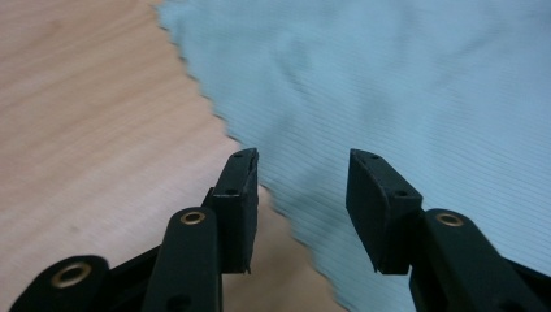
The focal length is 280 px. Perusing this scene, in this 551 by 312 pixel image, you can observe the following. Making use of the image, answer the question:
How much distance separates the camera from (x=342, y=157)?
129 millimetres

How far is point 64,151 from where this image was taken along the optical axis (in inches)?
4.85

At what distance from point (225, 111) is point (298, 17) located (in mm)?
76

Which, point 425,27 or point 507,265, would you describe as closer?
point 507,265

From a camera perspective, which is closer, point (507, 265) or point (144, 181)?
point (507, 265)

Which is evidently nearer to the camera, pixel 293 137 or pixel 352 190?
pixel 352 190

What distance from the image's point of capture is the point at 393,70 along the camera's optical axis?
0.498ft

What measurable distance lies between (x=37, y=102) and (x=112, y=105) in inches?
1.39

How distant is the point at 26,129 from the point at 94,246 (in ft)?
0.217

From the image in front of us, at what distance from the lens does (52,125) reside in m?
0.128

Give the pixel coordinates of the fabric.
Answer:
(390,85)

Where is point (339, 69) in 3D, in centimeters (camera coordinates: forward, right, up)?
(15.0, 3.4, 4.6)

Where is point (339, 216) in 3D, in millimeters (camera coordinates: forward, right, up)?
(118, 27, -25)

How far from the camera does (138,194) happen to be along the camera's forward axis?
0.117 meters

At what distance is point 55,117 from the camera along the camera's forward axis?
0.130 metres

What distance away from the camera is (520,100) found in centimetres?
14.7

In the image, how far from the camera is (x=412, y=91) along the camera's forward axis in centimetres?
14.6

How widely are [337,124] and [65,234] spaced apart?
0.405 feet
